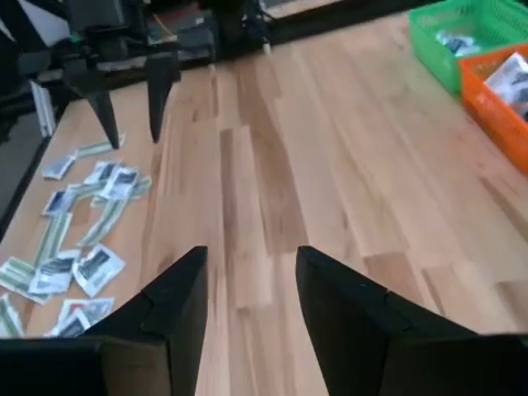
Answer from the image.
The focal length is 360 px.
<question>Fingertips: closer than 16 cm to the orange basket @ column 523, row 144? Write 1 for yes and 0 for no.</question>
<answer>0</answer>
